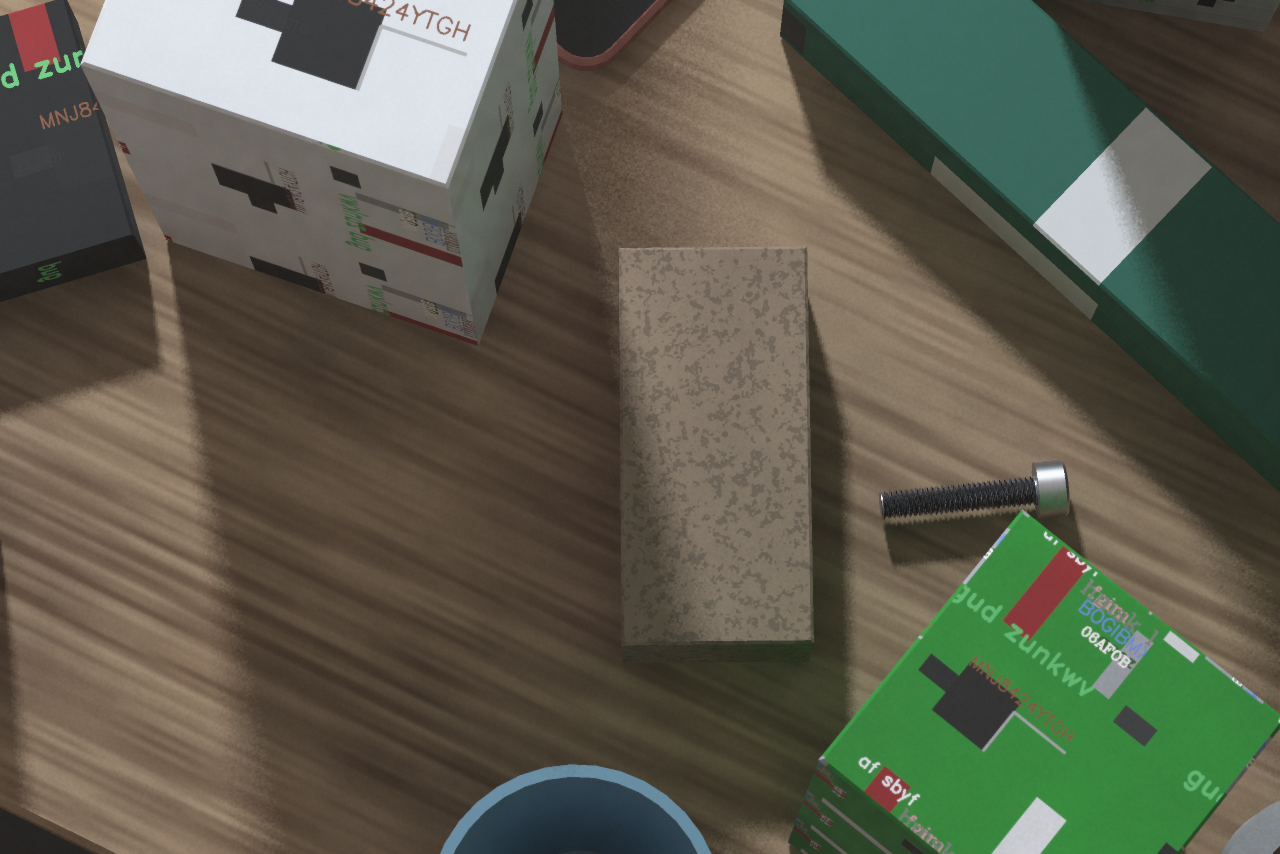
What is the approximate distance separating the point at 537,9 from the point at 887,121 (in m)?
0.148

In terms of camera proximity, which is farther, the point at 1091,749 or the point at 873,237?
the point at 873,237

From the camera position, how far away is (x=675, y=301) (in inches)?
41.18

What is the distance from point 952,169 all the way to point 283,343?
0.185 meters

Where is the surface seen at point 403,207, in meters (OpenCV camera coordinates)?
(-0.056, -0.052, 0.948)

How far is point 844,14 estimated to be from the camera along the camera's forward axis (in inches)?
41.74

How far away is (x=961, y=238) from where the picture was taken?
1.085 meters

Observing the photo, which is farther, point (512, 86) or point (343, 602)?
point (343, 602)

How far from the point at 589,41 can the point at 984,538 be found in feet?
0.561

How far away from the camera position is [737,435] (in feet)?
3.409

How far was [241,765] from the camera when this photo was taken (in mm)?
1058

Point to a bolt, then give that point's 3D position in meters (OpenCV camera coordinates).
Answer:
(987,495), at (0.091, 0.018, 1.061)

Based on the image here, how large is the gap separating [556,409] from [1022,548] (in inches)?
9.13

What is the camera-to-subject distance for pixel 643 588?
40.61 inches

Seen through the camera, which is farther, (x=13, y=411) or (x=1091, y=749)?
(x=13, y=411)

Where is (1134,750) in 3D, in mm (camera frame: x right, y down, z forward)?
(106, 69, 863)

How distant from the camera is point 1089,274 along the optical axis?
1.047 metres

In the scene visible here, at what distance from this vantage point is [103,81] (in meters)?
0.929
